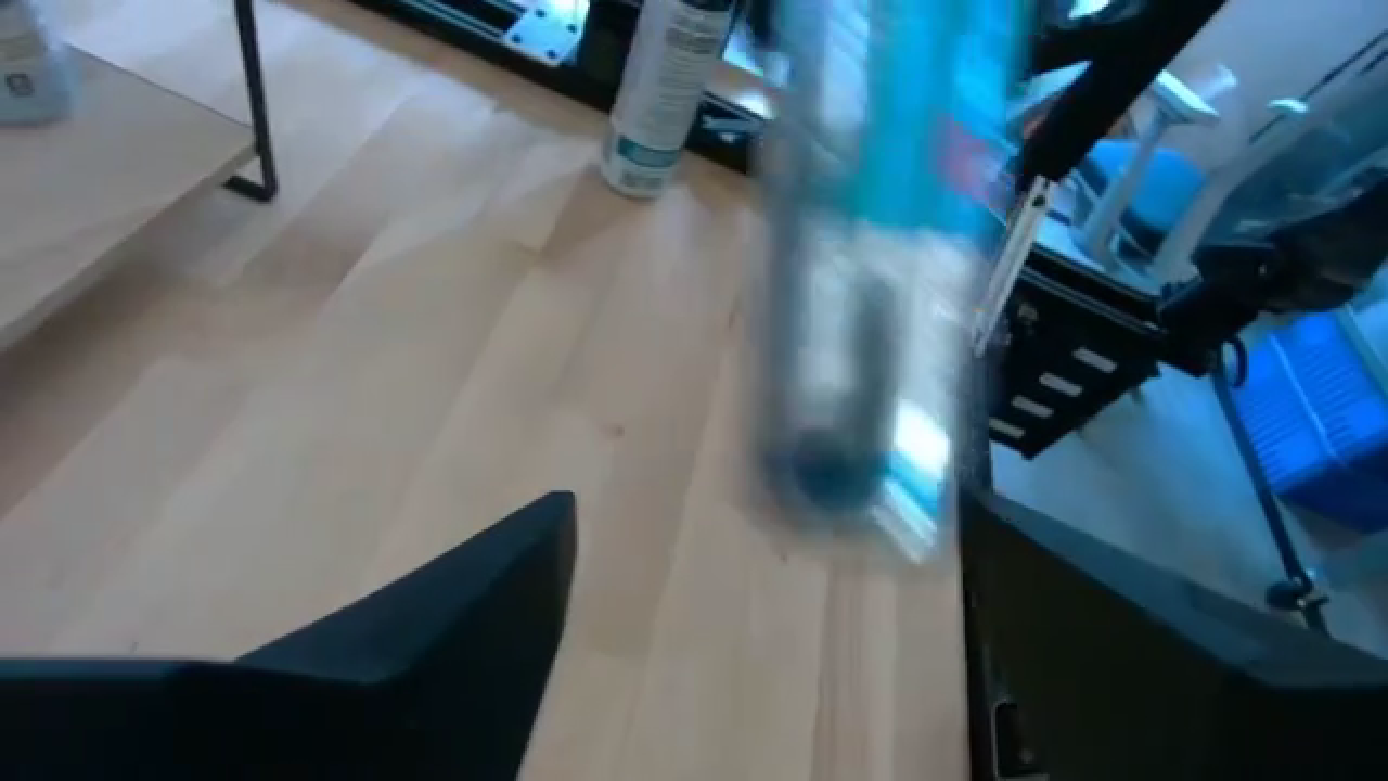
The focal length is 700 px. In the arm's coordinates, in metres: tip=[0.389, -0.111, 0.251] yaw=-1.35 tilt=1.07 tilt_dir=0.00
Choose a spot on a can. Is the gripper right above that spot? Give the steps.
Can: at (868, 259)
Where the gripper would land: below the image
Gap right in the image ≈ 0.021 m
Gap up in the image ≈ 0.059 m
Image right, in the arm's axes = (cos(yaw), sin(yaw)) = (cos(-1.35), sin(-1.35)) = (0.219, -0.976)
Image up, in the arm's axes = (-sin(yaw), cos(yaw)) = (0.976, 0.219)
Move = gap right × image right + gap up × image up = 0.021 × (0.219, -0.976) + 0.059 × (0.976, 0.219) = (0.062, -0.008) m
Goal = tip + move = (0.389, -0.111) + (0.062, -0.008) = (0.451, -0.119) m
Length of the move = √(0.062² + (-0.008)²) = 0.063 m
Lined up (within 0.02 m)? 0.063 ≥ 0.02, so no
